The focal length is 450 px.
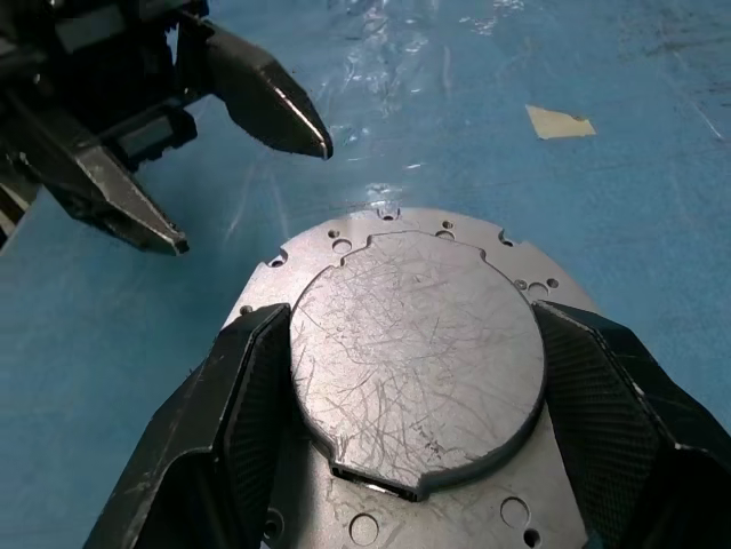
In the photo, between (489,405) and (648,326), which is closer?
(489,405)

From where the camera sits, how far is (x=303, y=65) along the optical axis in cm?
28.8

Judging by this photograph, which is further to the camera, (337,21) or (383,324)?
(337,21)

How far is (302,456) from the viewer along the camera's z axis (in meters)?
0.08

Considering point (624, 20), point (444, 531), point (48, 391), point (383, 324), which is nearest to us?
point (444, 531)

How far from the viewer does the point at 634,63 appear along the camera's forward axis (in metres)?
0.23

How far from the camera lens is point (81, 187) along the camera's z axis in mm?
108

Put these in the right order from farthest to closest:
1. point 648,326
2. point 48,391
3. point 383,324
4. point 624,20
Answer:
point 624,20 > point 48,391 > point 648,326 > point 383,324

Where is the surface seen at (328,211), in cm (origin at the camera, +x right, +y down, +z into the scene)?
(-1.3, -2.8, 20.1)

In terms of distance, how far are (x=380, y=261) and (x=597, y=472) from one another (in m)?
0.06

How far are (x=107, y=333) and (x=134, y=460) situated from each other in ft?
0.45

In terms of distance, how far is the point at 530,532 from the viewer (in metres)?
0.07

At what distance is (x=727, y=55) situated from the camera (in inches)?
8.79

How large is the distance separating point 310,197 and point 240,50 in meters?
0.09

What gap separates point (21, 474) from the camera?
147 millimetres

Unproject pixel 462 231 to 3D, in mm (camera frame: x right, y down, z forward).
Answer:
(27, -11, 119)

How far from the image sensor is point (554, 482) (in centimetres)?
7.8

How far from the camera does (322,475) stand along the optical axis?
7.9 centimetres

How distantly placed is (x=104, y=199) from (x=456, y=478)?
96mm

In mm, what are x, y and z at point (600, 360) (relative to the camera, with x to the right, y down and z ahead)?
(40, 14, 74)

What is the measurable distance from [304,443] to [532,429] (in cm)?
4.3

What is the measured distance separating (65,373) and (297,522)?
0.453ft

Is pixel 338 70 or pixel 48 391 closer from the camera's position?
pixel 48 391
